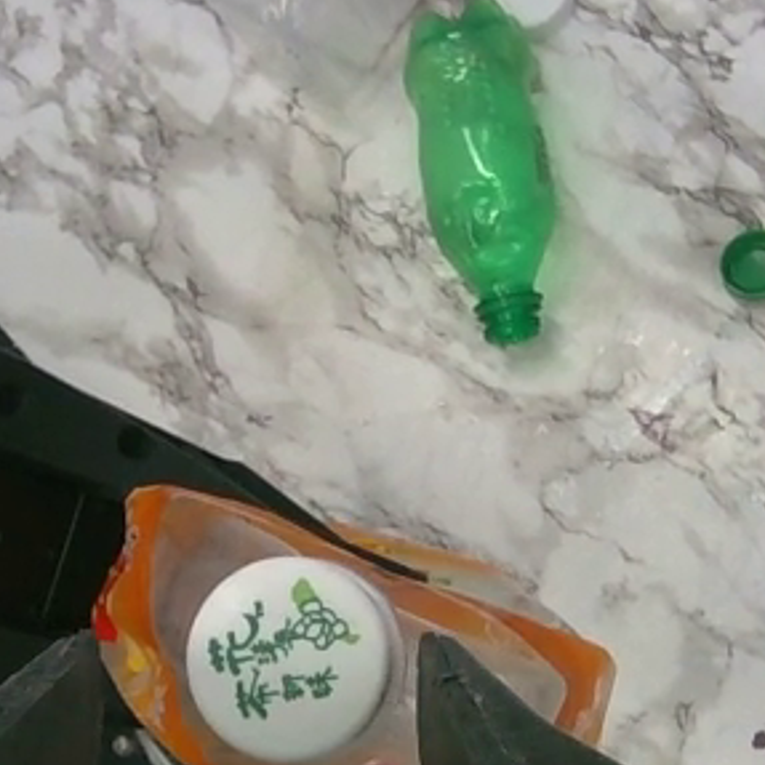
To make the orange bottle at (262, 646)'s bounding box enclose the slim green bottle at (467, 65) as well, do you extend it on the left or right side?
Right
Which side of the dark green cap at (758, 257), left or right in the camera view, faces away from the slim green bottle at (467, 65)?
Right
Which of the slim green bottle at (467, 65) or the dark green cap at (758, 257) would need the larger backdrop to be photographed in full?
The slim green bottle
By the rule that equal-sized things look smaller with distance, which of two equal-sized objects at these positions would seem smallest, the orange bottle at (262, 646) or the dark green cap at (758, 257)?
The dark green cap
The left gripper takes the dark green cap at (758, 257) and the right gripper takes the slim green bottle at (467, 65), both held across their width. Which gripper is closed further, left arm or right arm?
Left arm
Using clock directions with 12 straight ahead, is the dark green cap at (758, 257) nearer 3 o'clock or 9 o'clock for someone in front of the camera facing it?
9 o'clock
